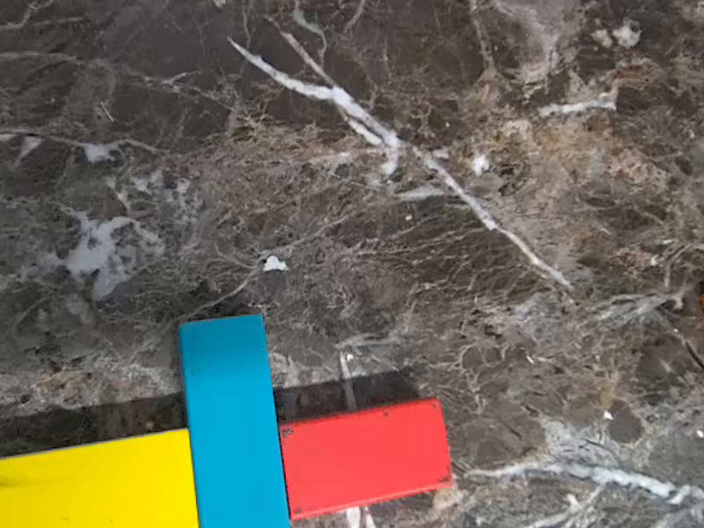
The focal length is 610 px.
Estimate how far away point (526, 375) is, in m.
0.25
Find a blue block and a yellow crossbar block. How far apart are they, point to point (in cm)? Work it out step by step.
Blue block: at (224, 356), depth ~ 20.3 cm
Yellow crossbar block: at (104, 495), depth ~ 18.6 cm
Offset across the image ~ 5.2 cm
Depth offset = 20.3 - 18.6 = 1.7 cm
Straight-line distance = sqrt(offset across the image**2 + depth offset**2) = sqrt(5.2**2 + 1.7**2) = 5.5 cm
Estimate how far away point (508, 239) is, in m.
0.26
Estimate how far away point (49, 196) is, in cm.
21.4
